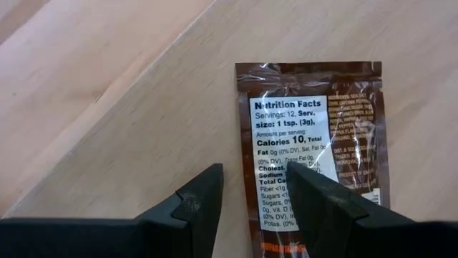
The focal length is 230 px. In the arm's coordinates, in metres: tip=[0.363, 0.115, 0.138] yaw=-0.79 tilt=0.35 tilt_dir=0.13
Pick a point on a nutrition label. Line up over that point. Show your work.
Nutrition label: pixel (290, 122)
Going straight down, the gripper lands at: (251, 171)
Offset right in the image ≈ 0.015 m
Offset up in the image ≈ 0.023 m
Image right, in the arm's axes = (cos(yaw), sin(yaw)) = (cos(-0.79), sin(-0.79)) = (0.704, -0.710)
Image up, in the arm's axes = (-sin(yaw), cos(yaw)) = (0.710, 0.704)
Move = offset right × image right + offset up × image up = 0.015 × (0.704, -0.710) + 0.023 × (0.710, 0.704) = (0.027, 0.006) m
New position = tip + move = (0.363, 0.115) + (0.027, 0.006) = (0.390, 0.121) m
Distance to move = √(0.027² + 0.006²) = 0.028 m
Already lined up (within 0.02 m)? 0.028 ≥ 0.02, so no
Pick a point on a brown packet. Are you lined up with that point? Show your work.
Brown packet: pixel (312, 107)
Going straight down, the gripper lands at: (251, 171)
Offset right in the image ≈ 0.027 m
Offset up in the image ≈ 0.030 m
Image right, in the arm's axes = (cos(yaw), sin(yaw)) = (cos(-0.79), sin(-0.79)) = (0.704, -0.710)
Image up, in the arm's axes = (-sin(yaw), cos(yaw)) = (0.710, 0.704)
Move = offset right × image right + offset up × image up = 0.027 × (0.704, -0.710) + 0.030 × (0.710, 0.704) = (0.040, 0.002) m
New position = tip + move = (0.363, 0.115) + (0.040, 0.002) = (0.403, 0.117) m
Distance to move = √(0.040² + 0.002²) = 0.040 m
Lined up (within 0.02 m)? 0.040 ≥ 0.02, so no
